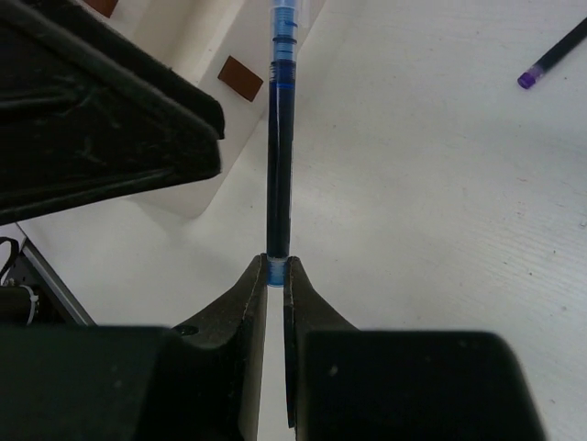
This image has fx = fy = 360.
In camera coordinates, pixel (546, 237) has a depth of 8.2 in.
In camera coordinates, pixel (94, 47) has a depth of 3.1 in.
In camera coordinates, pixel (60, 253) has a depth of 18.4 in.
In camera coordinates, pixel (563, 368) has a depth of 7.5 in.
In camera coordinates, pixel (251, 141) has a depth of 13.3 in.
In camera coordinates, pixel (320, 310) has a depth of 3.6 in.
